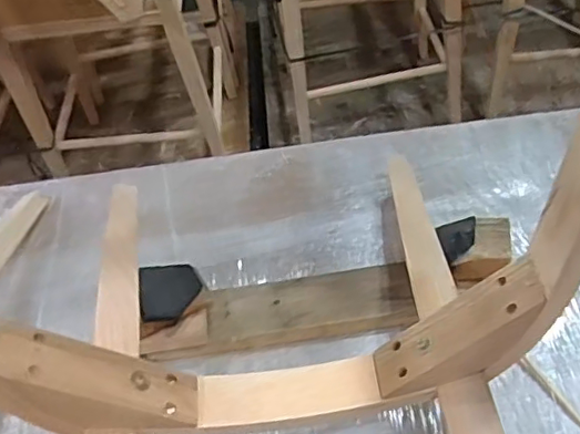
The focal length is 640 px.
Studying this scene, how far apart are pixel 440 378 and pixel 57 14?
139.6cm

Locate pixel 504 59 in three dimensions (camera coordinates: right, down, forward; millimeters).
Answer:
(612, -441, 1834)

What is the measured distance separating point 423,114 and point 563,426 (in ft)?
5.082

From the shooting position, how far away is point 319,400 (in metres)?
0.603

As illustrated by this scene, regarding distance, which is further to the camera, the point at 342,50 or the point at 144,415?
the point at 342,50

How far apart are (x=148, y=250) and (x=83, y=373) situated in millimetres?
404

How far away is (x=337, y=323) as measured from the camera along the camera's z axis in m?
0.780

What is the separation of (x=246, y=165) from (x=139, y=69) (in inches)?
67.05

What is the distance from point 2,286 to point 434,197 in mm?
606

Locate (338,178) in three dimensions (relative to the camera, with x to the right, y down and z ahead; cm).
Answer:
(7.8, -5.5, 99.8)

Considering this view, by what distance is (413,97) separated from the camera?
2.120 meters

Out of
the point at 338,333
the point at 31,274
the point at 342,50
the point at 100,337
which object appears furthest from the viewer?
the point at 342,50

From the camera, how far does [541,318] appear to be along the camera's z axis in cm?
50.9

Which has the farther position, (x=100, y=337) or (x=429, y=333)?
(x=100, y=337)

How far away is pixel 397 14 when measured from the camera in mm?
2355

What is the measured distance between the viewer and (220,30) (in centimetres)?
211.7

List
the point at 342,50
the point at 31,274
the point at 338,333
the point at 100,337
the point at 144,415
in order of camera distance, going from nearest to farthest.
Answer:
1. the point at 144,415
2. the point at 100,337
3. the point at 338,333
4. the point at 31,274
5. the point at 342,50

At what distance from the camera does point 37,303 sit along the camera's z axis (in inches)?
35.00

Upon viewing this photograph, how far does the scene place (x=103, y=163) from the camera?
212.9cm

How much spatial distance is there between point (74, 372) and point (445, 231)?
17.81 inches

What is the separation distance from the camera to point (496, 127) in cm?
104.7

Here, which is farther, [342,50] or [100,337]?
[342,50]

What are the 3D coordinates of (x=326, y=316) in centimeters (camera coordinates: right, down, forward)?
(4.7, 12.5, 79.0)
